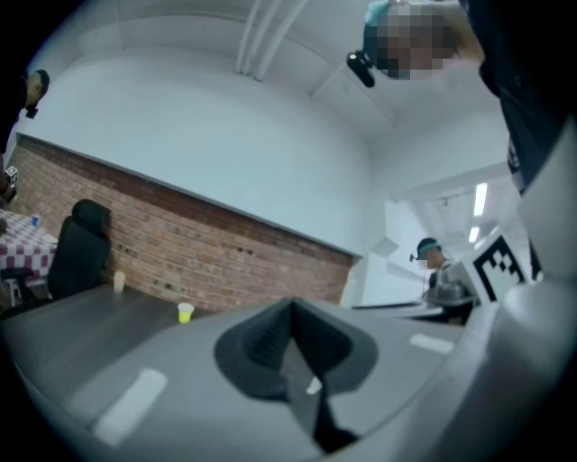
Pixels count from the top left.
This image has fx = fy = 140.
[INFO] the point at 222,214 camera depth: 0.811 metres
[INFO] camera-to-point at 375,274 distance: 1.221 metres
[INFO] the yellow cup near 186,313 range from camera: 0.482 metres
